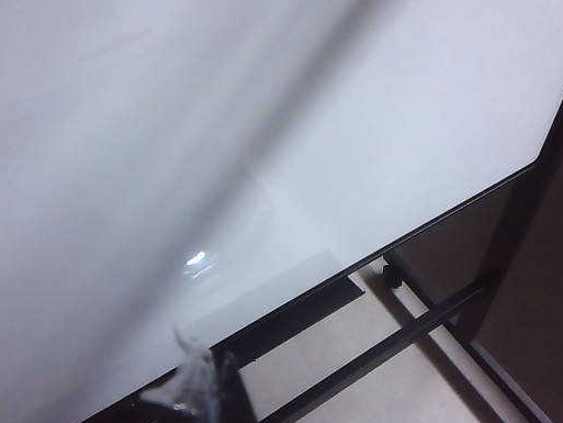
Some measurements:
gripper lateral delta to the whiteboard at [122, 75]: Left: 2.9 in
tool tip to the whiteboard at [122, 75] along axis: 8.5 in
